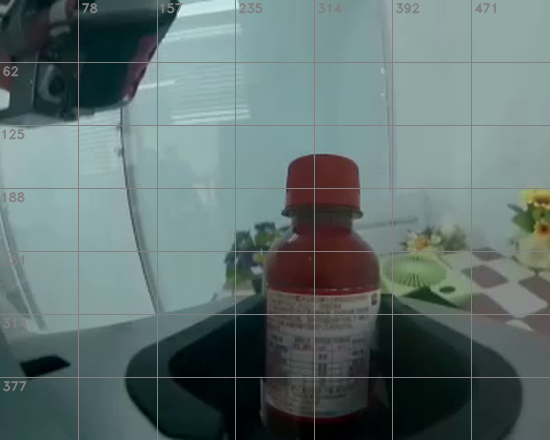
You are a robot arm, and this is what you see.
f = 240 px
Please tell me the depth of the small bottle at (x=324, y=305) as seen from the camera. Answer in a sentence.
Seen from the camera, the small bottle at (x=324, y=305) lies at a depth of 8.0 centimeters.
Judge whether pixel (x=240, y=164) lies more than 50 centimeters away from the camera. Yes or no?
Yes.
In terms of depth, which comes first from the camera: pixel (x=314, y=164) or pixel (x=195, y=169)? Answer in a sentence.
Comparing how far pixel (x=314, y=164) and pixel (x=195, y=169) are from the camera, the nearer is pixel (x=314, y=164).
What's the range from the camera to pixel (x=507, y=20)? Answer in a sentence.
Relative to the camera, pixel (x=507, y=20) sits at a depth of 34.6 centimeters.
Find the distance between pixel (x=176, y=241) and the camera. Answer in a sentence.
The range from the camera to pixel (x=176, y=241) is 88.9 centimeters.
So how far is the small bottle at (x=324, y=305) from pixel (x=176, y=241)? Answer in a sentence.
The actual distance between the small bottle at (x=324, y=305) and pixel (x=176, y=241) is close to 89.3 centimeters.
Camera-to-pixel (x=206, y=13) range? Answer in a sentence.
In this image, the depth of pixel (x=206, y=13) is roughly 68.4 centimeters.
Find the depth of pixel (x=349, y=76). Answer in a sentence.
The estimated depth of pixel (x=349, y=76) from the camera is 72.4 centimeters.
